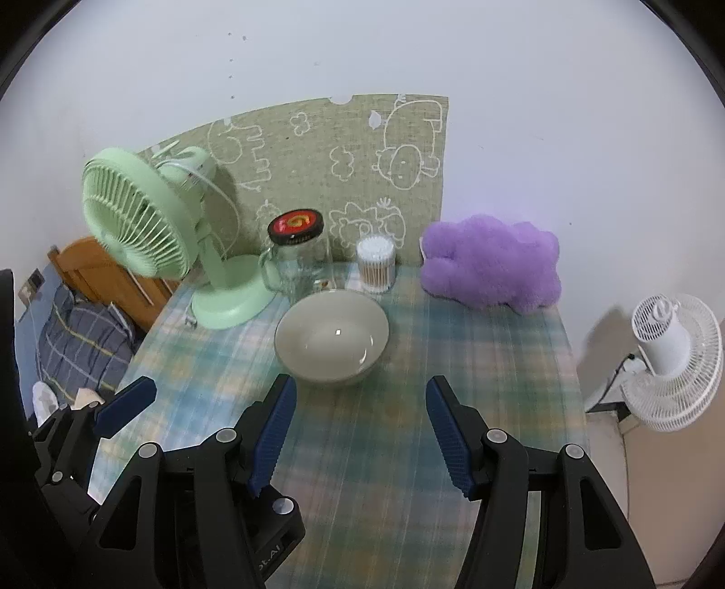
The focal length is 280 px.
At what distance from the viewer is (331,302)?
34.3 cm

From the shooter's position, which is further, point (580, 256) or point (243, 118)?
point (580, 256)

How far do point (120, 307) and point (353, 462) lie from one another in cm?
103.8

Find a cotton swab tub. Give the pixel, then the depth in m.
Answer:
[375,262], 0.385 m

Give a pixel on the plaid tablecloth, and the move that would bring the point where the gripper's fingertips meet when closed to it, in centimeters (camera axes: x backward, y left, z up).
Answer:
[476,362], offset (-20.7, -14.8, -3.1)

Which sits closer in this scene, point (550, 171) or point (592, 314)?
point (550, 171)

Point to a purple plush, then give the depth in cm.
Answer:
(490, 262), 34.6 cm

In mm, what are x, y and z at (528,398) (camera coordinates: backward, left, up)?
(-291, -209, -111)

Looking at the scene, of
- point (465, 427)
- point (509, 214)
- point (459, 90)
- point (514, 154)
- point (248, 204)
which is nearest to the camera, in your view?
point (465, 427)

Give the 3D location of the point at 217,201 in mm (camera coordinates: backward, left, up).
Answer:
(-436, 262, 199)

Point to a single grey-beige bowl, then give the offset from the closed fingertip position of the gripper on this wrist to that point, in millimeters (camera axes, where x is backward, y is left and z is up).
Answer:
(332,338), offset (-217, 35, 1)

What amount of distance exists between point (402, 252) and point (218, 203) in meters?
0.346

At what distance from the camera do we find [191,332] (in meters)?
0.410

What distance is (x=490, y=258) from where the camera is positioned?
0.345 m

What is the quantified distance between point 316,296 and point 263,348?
0.116m

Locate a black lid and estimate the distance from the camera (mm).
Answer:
(295,224), 326 mm

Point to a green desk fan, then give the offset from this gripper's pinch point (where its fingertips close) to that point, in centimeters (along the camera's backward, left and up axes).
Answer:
(137, 223), offset (-8.4, 23.6, 12.8)

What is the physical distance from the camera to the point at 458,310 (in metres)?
0.396

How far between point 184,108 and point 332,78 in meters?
0.258

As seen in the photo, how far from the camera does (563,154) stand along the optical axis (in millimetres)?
272

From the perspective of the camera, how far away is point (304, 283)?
361mm

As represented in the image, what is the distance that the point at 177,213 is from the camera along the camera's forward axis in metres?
0.235

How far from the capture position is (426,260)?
0.404 m
